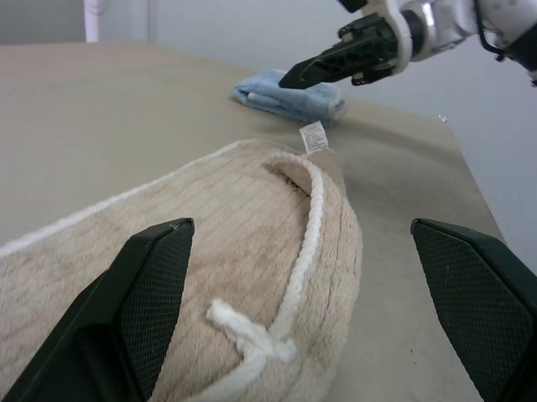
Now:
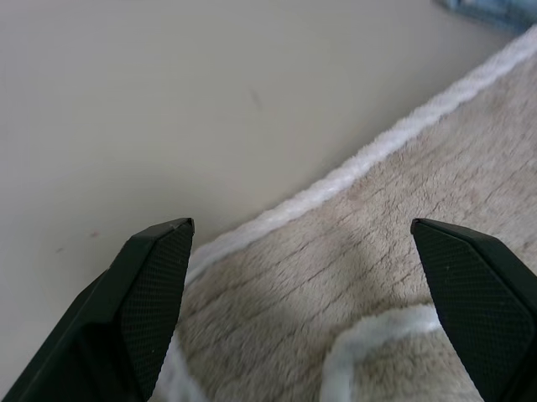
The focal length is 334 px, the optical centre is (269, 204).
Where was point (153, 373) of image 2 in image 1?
on the gripper
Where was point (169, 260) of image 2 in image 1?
on the gripper
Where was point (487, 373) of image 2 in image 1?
on the gripper
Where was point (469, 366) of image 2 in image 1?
on the gripper
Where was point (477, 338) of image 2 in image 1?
on the gripper
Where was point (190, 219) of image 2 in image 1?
on the gripper
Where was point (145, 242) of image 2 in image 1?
on the gripper
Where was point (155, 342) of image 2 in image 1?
on the gripper
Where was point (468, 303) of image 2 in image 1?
on the gripper
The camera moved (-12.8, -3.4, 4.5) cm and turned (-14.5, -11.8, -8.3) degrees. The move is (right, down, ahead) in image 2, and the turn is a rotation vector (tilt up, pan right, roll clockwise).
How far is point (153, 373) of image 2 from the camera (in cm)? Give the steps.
In image 1: it moves with the camera, so can't triangulate
Depth by eye ≈ 7.1 cm
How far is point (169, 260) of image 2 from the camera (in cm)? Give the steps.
In image 1: it moves with the camera, so can't triangulate
Depth by eye ≈ 8.2 cm
